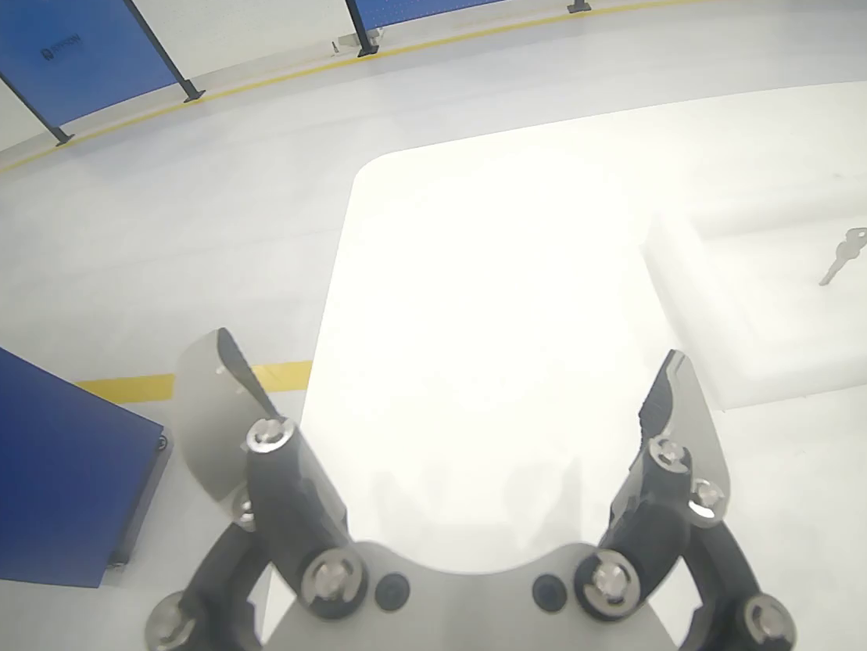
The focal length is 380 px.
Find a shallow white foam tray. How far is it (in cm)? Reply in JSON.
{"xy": [694, 328], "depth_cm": 27.0}
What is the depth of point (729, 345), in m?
0.244
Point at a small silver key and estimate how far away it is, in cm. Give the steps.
Position in the image: (843, 257)
Edge pixels: (825, 285), (863, 228)
Apparent span = √((863 − 825)² + (285 − 228)²) = 69 px
Actual span ≈ 4.6 cm
Depth = focal length × actual span ÷ apparent span = 380 × 4.6 ÷ 69 = 25.3 cm
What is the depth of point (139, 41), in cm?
243.2
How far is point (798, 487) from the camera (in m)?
0.215
